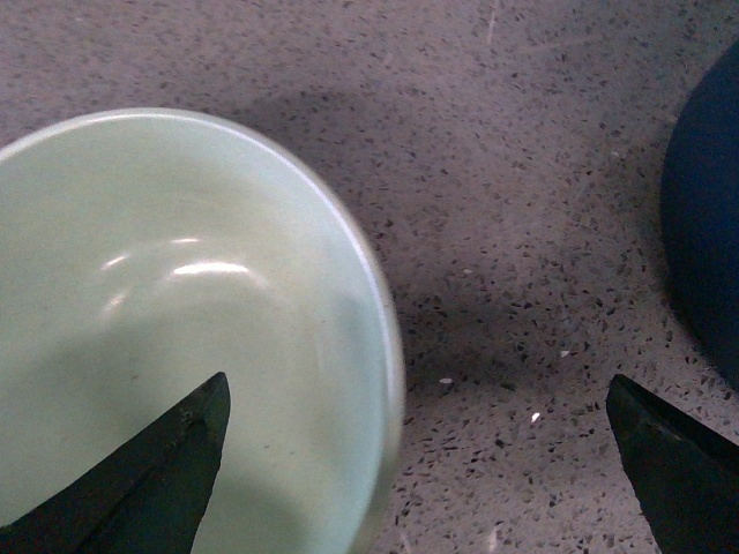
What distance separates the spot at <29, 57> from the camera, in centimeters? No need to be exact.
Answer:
17 cm.
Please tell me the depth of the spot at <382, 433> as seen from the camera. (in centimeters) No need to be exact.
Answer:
8 cm.
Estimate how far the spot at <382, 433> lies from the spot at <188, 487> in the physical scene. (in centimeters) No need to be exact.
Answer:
4 cm.
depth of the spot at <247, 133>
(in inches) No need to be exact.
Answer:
4 in.
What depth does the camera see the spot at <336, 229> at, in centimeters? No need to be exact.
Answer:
9 cm.
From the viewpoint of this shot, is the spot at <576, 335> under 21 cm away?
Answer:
Yes.
